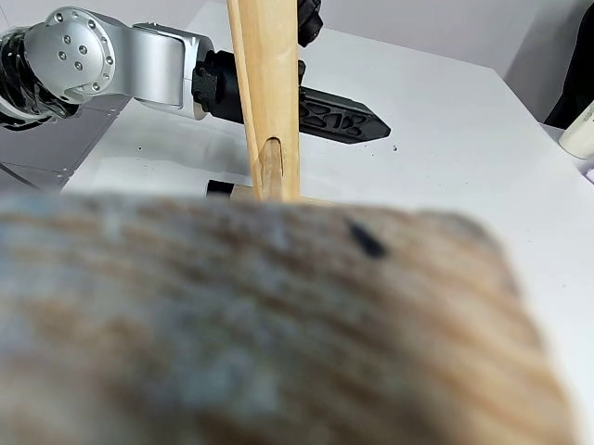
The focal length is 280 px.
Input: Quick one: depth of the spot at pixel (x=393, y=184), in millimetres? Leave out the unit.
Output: 405
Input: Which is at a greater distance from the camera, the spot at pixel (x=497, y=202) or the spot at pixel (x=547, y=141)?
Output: spot at pixel (x=547, y=141)
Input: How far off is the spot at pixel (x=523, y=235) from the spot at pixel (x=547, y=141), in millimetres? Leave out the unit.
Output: 326
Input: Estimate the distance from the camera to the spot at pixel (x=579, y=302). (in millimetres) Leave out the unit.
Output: 335
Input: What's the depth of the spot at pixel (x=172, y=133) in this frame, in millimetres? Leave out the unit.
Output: 390
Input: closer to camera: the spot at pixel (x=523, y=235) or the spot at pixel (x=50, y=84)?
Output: spot at pixel (x=50, y=84)
